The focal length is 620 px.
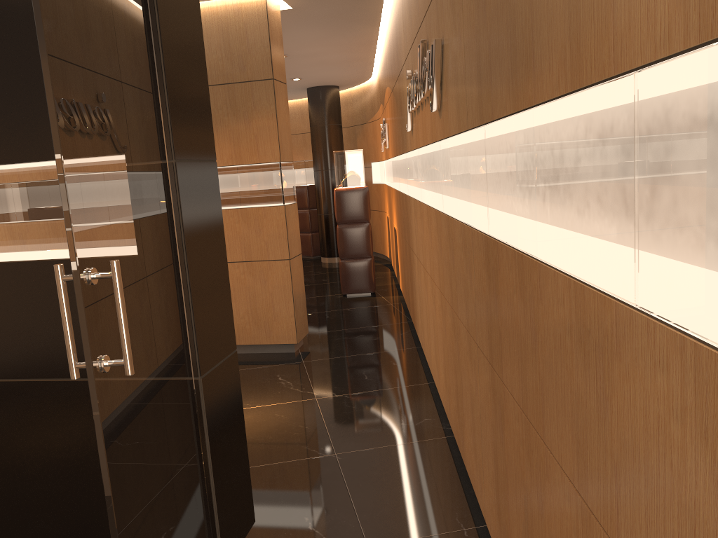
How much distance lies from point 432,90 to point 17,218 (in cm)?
205

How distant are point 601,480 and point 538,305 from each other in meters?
0.52

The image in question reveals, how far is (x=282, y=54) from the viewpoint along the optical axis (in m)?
5.96

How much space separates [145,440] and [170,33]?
5.00ft

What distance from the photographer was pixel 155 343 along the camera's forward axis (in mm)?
2113

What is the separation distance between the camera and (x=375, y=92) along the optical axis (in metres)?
11.1

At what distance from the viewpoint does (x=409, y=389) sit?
16.0ft

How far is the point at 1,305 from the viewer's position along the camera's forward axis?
2651 mm

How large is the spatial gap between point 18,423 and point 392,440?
84.9 inches

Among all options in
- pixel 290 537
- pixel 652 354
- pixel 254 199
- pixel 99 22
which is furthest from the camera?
pixel 254 199

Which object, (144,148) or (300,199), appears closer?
(144,148)

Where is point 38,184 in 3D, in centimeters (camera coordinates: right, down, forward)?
(-130, -34, 253)

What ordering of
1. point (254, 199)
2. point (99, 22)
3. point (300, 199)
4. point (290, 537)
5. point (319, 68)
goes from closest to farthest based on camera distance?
point (99, 22) < point (290, 537) < point (254, 199) < point (319, 68) < point (300, 199)

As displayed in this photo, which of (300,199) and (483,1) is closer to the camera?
(483,1)

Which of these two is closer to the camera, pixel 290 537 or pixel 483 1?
pixel 483 1

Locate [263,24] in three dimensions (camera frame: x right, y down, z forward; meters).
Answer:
(-0.85, -2.19, 5.58)

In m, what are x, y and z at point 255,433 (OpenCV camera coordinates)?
(-0.71, 1.13, 4.24)

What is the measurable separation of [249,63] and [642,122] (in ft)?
16.9

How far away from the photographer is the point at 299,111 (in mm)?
13416

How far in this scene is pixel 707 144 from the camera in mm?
832

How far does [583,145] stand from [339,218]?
722cm

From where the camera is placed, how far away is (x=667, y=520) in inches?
40.1

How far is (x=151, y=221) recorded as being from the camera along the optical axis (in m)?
2.17
